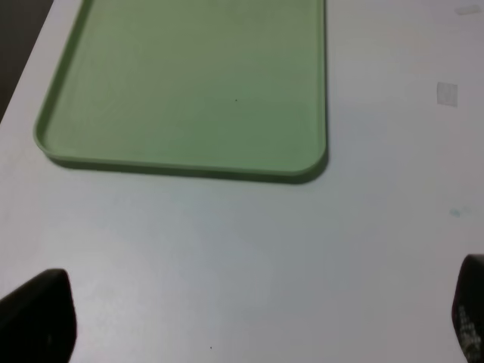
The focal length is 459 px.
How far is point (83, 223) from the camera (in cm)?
39.4
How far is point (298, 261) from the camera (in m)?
0.38
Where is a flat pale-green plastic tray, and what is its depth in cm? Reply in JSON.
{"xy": [189, 90], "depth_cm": 47.0}
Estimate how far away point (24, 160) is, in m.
0.43
